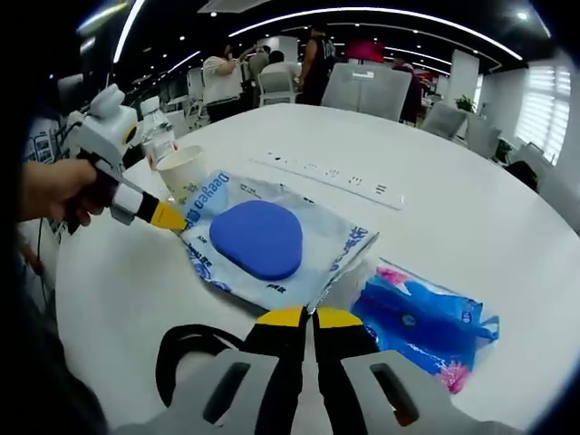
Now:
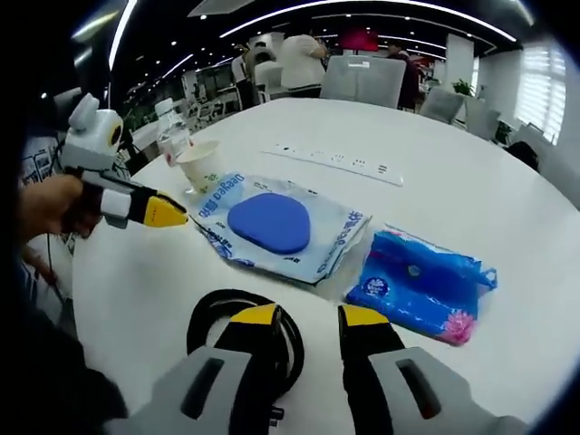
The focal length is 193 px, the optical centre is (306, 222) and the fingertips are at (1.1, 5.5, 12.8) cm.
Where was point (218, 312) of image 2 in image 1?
[187, 346]
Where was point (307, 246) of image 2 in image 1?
[297, 272]
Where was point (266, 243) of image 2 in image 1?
[249, 265]
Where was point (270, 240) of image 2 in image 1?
[253, 262]
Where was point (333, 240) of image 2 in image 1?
[328, 265]
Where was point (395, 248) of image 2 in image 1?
[389, 297]
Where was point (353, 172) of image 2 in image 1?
[349, 191]
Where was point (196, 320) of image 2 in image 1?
[164, 351]
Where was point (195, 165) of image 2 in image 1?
[175, 172]
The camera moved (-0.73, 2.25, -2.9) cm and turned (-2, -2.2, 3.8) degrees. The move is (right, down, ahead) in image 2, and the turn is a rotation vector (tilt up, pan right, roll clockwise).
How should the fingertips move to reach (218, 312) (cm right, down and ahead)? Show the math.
Same point in image 1: (187, 346)
Lens distortion: too large to triangulate
Depth by eye ≈ 15.5 cm
Right of the camera ≈ -8.3 cm
Down from the camera ≈ 8.5 cm
From the fingertips = (right, down, depth) - fingertips = (-8.3, 8.5, 15.5) - (1.1, 5.5, 12.8) = (-9.4, 3.0, 2.7) cm
Between the fingers? no
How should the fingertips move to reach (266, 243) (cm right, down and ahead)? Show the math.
Same point in image 1: (249, 265)
Lens distortion: too large to triangulate
Depth by eye ≈ 20.4 cm
Right of the camera = (x - centre x) · depth / focal length = (266 - 306) · 20.4 / 193 = -4.2 cm
Down from the camera = (y - centre y) · depth / focal length = (243 - 222) · 20.4 / 193 = 2.2 cm
From the fingertips = (right, down, depth) - fingertips = (-4.2, 2.2, 20.4) - (1.1, 5.5, 12.8) = (-5.3, -3.3, 7.6) cm
Between the fingers? no
